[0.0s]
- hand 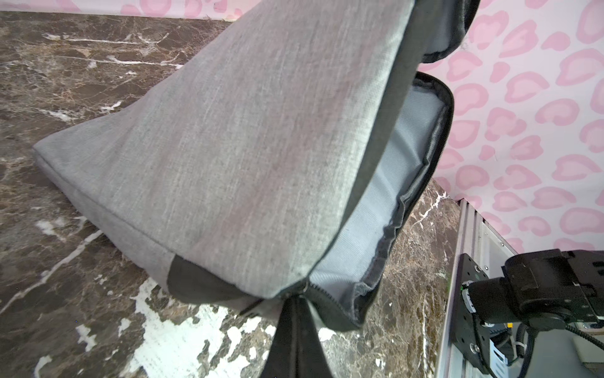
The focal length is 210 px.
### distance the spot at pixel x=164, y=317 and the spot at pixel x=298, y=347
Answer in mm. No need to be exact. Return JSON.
{"result_mm": 188}

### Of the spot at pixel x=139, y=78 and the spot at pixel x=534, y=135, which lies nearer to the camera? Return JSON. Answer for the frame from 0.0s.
{"result": "spot at pixel x=139, y=78"}

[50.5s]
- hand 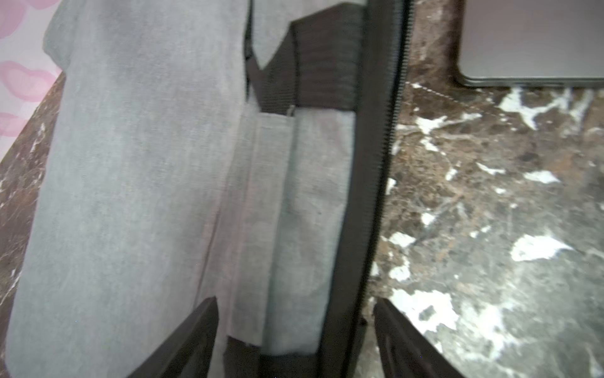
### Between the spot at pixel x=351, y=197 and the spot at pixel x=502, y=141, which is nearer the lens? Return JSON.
{"result": "spot at pixel x=351, y=197"}

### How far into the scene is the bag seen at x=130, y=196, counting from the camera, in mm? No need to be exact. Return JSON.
{"result_mm": 146}

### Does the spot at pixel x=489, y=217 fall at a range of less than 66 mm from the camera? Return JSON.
{"result": false}

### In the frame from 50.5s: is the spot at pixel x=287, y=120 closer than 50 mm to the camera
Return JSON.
{"result": false}

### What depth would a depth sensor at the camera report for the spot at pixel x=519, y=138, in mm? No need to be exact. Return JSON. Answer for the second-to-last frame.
{"result_mm": 494}

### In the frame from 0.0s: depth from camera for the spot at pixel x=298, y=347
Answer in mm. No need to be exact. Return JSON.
{"result_mm": 67}

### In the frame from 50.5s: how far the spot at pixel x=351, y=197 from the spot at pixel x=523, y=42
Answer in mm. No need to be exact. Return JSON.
{"result_mm": 147}

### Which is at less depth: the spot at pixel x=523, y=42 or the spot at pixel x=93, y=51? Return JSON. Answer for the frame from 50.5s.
{"result": "spot at pixel x=523, y=42"}

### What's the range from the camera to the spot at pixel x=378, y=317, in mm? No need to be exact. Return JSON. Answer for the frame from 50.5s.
{"result_mm": 93}

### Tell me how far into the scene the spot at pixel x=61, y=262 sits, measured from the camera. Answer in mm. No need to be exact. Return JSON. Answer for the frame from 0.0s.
{"result_mm": 182}

